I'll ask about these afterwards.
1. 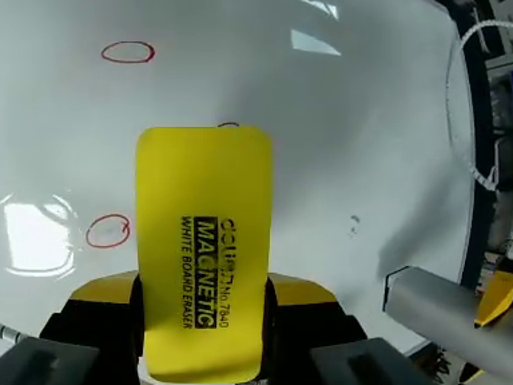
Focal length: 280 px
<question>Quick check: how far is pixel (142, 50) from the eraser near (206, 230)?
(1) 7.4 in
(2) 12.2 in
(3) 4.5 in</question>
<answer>(1) 7.4 in</answer>
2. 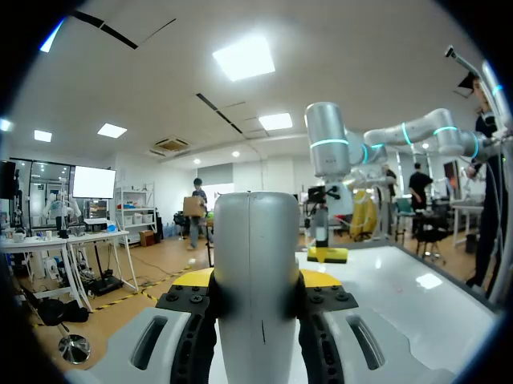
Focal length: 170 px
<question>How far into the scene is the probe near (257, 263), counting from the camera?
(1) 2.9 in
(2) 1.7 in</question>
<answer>(1) 2.9 in</answer>
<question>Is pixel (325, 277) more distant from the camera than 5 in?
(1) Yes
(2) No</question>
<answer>(2) No</answer>
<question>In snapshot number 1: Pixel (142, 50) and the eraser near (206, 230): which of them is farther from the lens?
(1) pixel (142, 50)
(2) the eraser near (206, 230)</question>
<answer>(1) pixel (142, 50)</answer>
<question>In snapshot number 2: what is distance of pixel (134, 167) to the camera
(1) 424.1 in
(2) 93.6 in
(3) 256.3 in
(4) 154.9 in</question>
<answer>(4) 154.9 in</answer>
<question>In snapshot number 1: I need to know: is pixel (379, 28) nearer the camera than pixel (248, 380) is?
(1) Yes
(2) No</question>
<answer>(2) No</answer>
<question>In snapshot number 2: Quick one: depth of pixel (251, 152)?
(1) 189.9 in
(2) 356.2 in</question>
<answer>(1) 189.9 in</answer>
